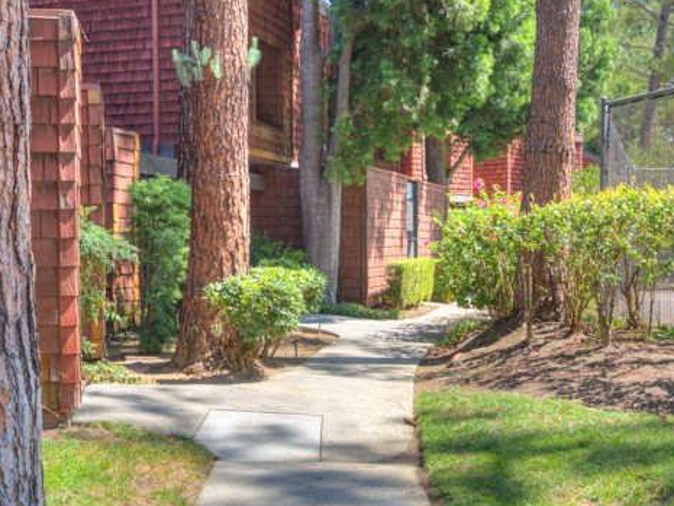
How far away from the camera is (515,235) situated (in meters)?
8.91

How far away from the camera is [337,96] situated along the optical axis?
15.3 meters

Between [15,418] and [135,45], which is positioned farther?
[135,45]

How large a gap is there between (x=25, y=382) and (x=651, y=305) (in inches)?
234

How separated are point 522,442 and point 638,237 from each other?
2458 millimetres

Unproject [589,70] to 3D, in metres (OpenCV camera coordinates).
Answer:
(6.23, -4.51, 22.08)

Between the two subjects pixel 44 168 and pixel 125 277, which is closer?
pixel 44 168

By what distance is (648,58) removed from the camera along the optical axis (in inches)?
1372

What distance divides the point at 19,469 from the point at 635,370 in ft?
16.7

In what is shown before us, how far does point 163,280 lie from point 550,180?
444 centimetres

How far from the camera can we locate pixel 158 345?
10.4m

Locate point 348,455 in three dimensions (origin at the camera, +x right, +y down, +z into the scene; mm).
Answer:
(84, 1384, 6216)

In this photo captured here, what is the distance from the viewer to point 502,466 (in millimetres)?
5564

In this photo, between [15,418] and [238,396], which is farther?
[238,396]

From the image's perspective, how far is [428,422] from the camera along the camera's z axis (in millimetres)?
6786

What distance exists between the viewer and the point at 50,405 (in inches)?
254

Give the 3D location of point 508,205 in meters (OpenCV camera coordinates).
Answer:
(1.84, -0.52, 9.67)

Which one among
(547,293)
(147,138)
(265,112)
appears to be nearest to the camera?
(547,293)

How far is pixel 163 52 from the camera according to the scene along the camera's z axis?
46.1 feet

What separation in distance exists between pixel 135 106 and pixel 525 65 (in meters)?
7.79

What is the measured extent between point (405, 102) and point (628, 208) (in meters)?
7.65

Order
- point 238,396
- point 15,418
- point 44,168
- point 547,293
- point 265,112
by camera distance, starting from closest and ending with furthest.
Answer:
point 15,418 < point 44,168 < point 238,396 < point 547,293 < point 265,112

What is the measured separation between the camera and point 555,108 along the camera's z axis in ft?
31.8
